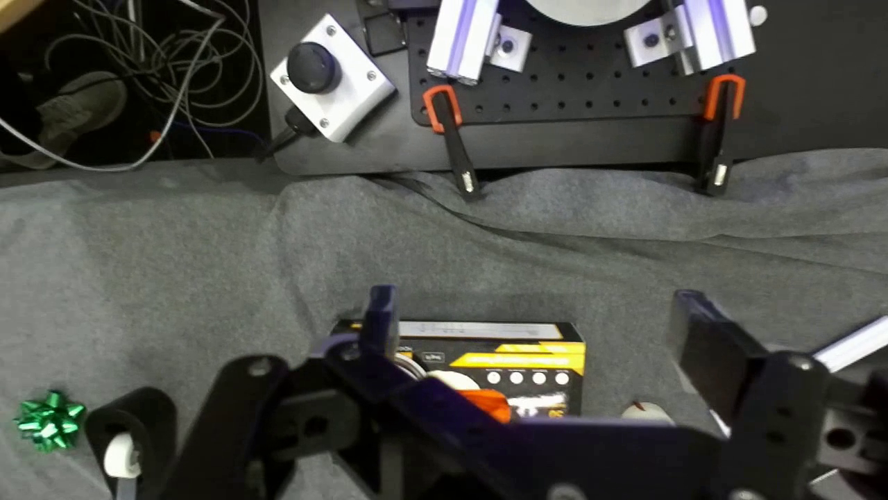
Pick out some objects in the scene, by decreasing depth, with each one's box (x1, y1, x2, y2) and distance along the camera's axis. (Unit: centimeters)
shoe: [0, 72, 128, 169]; 130.8 cm
green gift bow: [15, 391, 85, 453]; 55.8 cm
white bar: [814, 316, 888, 373]; 50.5 cm
black and yellow box: [399, 321, 586, 417]; 47.9 cm
black perforated metal plate: [407, 0, 742, 126]; 47.0 cm
black and orange clamp: [423, 85, 481, 201]; 46.9 cm
orange object: [703, 74, 746, 122]; 45.7 cm
black and orange clamp: [697, 74, 746, 196]; 45.3 cm

